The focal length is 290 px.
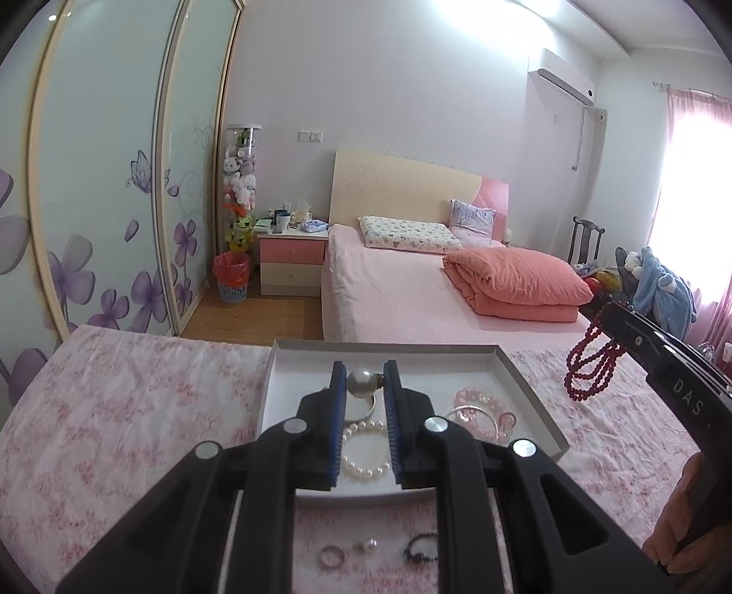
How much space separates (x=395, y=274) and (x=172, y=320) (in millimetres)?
1264

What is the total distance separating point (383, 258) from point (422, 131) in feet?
3.729

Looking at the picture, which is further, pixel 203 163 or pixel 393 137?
pixel 393 137

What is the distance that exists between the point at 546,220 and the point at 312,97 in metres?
2.425

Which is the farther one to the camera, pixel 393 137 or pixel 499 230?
pixel 499 230

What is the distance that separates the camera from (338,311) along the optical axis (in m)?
1.182

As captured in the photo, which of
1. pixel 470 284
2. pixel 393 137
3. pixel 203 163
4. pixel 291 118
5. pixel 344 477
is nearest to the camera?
pixel 344 477

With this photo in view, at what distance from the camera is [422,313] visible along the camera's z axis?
1.169 metres

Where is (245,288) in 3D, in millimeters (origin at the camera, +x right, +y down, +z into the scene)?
(-819, -60, 1851)

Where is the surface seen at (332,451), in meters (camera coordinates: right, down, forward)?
(-0.009, 0.040, 0.068)

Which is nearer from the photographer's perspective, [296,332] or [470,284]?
[470,284]

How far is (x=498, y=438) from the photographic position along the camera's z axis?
28.0 cm

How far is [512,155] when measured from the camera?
2112 mm

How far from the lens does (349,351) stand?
37.6cm

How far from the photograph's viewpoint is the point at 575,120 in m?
1.976

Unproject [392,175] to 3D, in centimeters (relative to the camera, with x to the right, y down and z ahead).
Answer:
(19.9, -89.4, 201.0)

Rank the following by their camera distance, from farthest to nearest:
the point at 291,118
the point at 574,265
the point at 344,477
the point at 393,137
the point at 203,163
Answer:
the point at 574,265, the point at 393,137, the point at 291,118, the point at 203,163, the point at 344,477

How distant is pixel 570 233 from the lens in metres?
2.590

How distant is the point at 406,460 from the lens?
0.066 metres

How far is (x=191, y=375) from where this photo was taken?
311 millimetres

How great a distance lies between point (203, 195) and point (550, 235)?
3.170 m

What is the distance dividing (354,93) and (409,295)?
156.5cm

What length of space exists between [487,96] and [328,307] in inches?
84.11
